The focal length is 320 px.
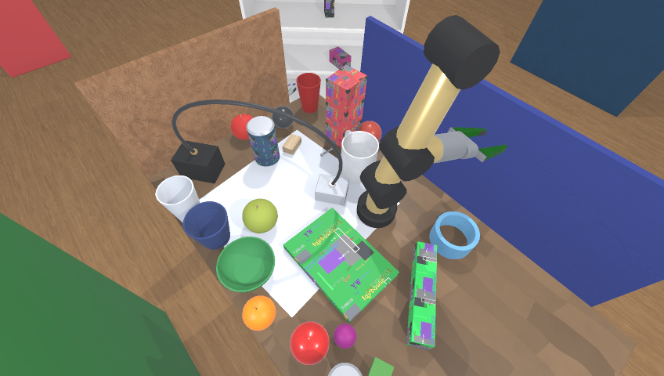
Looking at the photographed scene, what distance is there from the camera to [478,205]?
3.428ft

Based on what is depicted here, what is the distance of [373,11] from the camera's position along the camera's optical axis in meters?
1.709

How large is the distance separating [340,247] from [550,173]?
565 mm

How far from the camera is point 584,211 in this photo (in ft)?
2.557

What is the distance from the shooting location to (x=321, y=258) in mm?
670

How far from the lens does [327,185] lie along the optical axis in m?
0.750

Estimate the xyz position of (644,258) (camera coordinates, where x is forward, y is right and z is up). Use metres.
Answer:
(0.731, 0.721, -0.164)

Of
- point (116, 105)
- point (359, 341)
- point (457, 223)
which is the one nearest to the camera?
point (359, 341)

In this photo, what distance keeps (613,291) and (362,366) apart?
738mm

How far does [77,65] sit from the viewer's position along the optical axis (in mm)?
2220

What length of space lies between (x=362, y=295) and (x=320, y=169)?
343 millimetres

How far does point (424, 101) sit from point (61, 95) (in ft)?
8.127

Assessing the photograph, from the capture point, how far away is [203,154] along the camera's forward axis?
758 millimetres

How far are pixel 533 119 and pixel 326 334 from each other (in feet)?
2.214

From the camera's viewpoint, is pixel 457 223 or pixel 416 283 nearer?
pixel 416 283

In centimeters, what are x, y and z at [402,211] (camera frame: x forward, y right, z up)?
(76.2, 17.1, -5.8)

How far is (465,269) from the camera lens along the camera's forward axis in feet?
2.238

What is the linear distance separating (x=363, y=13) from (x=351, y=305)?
1.589m

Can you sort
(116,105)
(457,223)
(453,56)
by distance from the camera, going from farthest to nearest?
(116,105) → (457,223) → (453,56)

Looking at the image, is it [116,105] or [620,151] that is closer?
[116,105]

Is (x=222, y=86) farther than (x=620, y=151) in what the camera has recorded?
No

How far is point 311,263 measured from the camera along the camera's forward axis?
0.664 meters

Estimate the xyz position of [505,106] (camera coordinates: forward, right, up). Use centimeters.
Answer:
(78.8, 43.2, 20.4)
